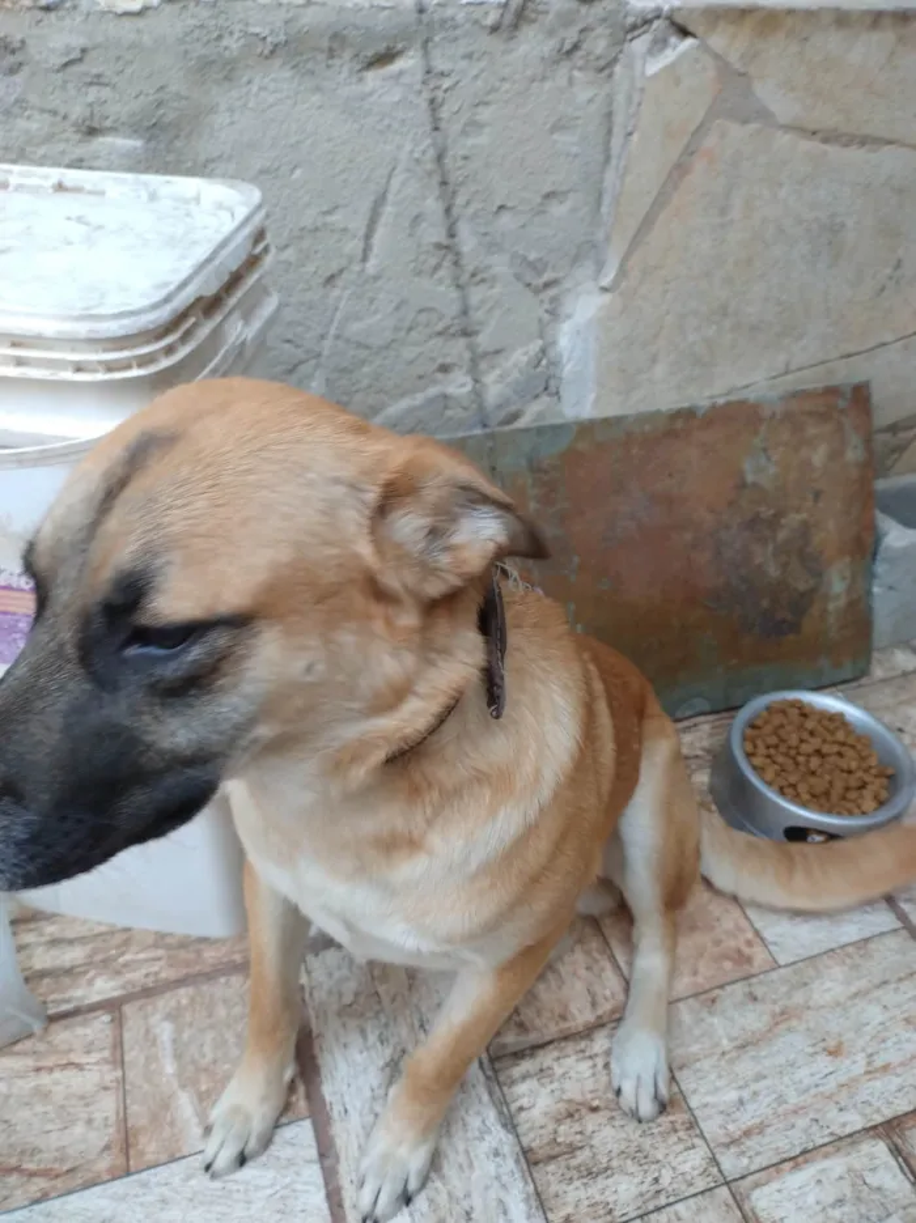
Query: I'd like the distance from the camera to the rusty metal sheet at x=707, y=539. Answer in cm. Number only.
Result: 137.2
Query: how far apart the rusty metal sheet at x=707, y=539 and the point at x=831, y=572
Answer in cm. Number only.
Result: 14.5
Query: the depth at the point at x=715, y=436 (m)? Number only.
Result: 1.355
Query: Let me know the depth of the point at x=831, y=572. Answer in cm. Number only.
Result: 141.9
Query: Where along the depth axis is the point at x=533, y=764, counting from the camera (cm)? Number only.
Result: 90.5
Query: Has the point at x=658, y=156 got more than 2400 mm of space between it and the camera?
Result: no
